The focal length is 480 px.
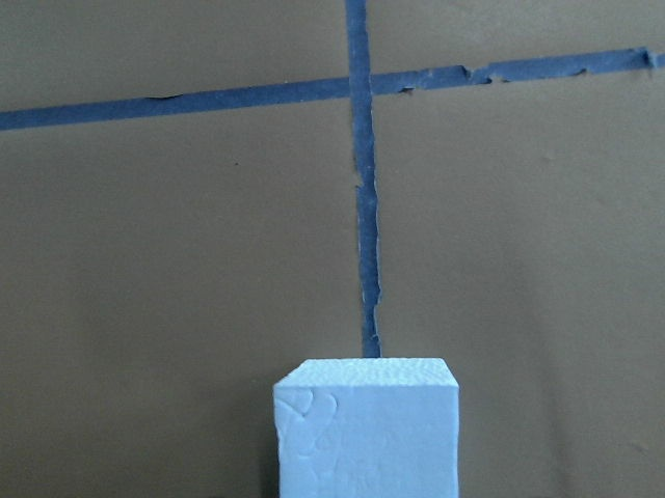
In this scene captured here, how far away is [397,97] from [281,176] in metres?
0.065

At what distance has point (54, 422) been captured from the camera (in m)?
0.227

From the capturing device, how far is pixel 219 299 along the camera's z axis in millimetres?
223

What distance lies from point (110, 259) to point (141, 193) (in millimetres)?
35

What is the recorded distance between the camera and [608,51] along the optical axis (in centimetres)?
21.3

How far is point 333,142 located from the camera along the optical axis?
224mm

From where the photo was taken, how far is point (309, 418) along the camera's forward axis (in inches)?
6.03

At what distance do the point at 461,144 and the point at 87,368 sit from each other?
0.204 metres

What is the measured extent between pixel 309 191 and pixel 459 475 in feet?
0.462

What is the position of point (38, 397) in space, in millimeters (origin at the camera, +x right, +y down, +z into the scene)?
(-141, 72, 229)

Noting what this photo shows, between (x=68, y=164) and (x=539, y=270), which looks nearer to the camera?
(x=539, y=270)

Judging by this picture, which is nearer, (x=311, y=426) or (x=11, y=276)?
(x=311, y=426)

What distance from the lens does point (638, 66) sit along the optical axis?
0.692 ft

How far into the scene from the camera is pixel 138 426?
0.730ft

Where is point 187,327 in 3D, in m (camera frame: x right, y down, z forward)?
(-0.068, 0.037, 0.224)

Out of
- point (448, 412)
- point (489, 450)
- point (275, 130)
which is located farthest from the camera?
point (275, 130)

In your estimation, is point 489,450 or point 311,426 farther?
point 489,450

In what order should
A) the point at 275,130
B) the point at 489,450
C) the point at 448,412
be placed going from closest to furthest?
1. the point at 448,412
2. the point at 489,450
3. the point at 275,130

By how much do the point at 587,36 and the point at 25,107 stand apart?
0.274 m

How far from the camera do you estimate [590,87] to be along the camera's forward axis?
0.213 meters

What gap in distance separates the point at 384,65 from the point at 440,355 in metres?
0.135

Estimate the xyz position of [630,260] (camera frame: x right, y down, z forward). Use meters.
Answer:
(0.126, 0.006, 0.204)

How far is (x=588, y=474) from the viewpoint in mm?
198
